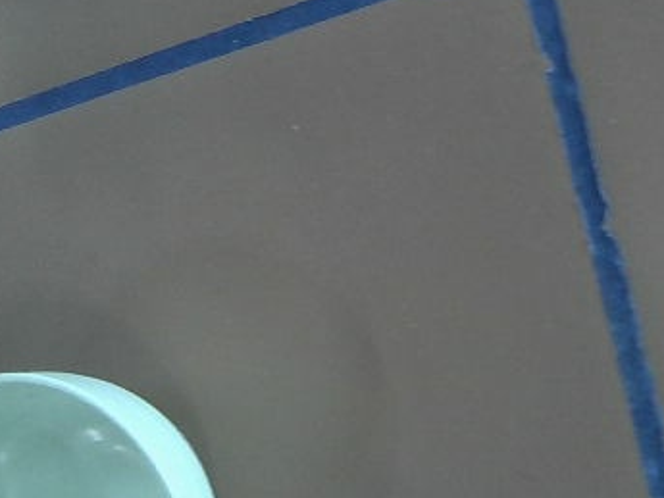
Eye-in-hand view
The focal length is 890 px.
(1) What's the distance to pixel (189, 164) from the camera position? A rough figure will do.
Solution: Depth: 35 centimeters.
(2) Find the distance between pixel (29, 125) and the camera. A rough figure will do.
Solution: Approximately 38 centimeters.
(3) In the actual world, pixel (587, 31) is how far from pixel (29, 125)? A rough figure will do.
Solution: That's roughly 23 centimeters.
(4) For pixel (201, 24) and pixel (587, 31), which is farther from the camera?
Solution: It would be pixel (201, 24).
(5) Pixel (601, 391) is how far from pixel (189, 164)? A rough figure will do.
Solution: Around 18 centimeters, point to point.
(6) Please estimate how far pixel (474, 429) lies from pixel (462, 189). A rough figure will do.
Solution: About 9 centimeters, straight-line.
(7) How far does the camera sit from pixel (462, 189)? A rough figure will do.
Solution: Around 32 centimeters.
